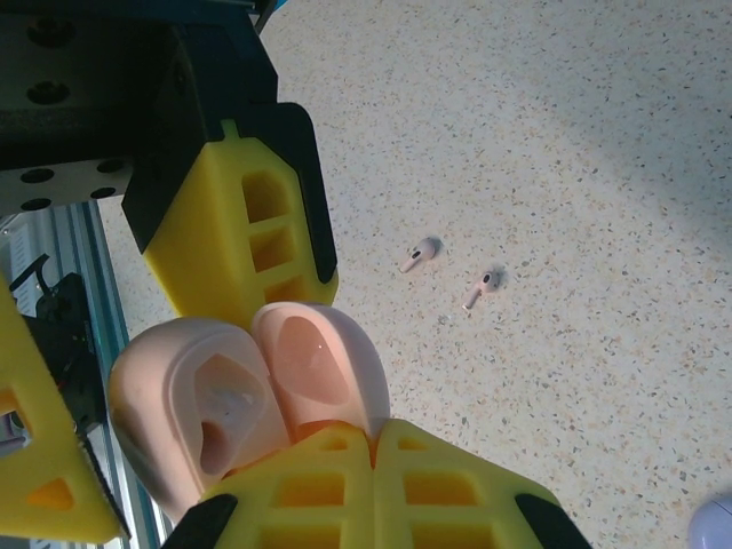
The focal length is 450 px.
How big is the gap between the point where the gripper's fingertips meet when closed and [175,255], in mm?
64

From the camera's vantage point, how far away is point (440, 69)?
1.350 feet

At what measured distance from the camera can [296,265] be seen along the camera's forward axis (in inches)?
3.79

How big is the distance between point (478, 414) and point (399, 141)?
0.243 meters

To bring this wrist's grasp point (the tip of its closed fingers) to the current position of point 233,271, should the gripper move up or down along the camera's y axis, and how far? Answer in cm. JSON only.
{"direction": "up", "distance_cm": 3.6}

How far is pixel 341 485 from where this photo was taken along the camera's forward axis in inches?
2.76

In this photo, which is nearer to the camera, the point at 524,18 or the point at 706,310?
the point at 706,310

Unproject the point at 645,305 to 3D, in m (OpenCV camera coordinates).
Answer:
(0.175, 0.017, 0.280)

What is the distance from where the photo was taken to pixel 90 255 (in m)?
0.542

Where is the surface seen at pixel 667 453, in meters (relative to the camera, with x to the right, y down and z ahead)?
(0.170, 0.099, 0.251)

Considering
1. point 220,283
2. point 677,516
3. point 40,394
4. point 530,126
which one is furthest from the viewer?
point 530,126

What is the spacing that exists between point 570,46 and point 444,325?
0.252 meters

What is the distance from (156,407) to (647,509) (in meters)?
0.278

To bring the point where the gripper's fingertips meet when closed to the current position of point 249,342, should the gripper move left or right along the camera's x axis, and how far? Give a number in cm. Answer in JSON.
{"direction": "left", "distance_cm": 2.5}

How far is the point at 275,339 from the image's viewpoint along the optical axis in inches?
3.50

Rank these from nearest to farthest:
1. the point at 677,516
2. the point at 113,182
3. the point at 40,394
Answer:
the point at 40,394 < the point at 113,182 < the point at 677,516

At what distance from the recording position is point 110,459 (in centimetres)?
41.9

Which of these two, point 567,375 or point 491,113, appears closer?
point 567,375

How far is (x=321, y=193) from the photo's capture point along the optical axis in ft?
0.330

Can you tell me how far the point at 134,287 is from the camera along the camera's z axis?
1.603ft

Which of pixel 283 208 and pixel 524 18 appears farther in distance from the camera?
pixel 524 18

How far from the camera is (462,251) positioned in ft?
1.127

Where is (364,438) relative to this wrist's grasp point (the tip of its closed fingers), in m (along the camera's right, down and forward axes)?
(-0.002, -0.006, -0.012)

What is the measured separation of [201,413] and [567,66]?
0.389 m

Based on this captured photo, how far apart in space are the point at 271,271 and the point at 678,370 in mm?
270

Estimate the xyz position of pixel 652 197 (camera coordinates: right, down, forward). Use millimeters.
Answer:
(192, -55, 299)

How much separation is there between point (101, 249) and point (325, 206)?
54.4cm
